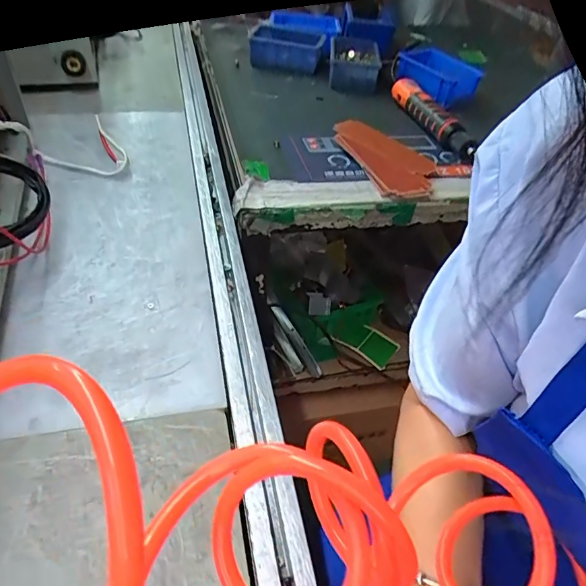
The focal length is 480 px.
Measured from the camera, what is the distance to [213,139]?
2.424 feet

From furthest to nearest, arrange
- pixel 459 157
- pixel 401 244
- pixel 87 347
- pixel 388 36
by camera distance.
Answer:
pixel 401 244, pixel 388 36, pixel 459 157, pixel 87 347

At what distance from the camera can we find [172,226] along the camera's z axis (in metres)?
0.591

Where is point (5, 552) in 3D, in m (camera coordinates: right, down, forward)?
(-0.197, 0.178, 0.329)

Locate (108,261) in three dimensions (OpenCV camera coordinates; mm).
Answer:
(-207, -35, 539)

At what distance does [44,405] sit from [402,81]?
75.9 centimetres

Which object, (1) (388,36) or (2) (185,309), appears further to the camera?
(1) (388,36)

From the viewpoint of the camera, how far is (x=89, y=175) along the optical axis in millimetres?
665

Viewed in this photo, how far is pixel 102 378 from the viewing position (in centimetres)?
43.3

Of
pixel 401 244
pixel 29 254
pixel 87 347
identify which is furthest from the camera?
pixel 401 244

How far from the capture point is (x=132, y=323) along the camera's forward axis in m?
0.479

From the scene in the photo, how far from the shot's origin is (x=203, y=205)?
61.0cm

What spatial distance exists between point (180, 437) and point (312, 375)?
513mm

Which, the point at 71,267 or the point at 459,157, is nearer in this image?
the point at 71,267

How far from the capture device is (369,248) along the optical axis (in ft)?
3.407

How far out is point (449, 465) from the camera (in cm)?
25.4

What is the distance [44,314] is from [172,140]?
0.342 m

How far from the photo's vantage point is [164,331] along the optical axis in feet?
1.561

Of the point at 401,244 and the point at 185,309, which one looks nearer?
the point at 185,309

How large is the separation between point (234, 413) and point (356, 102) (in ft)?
2.029

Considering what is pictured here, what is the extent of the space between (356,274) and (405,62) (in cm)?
40.5

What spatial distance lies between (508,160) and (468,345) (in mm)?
122

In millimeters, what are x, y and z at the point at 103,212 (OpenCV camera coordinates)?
(-238, -101, 601)
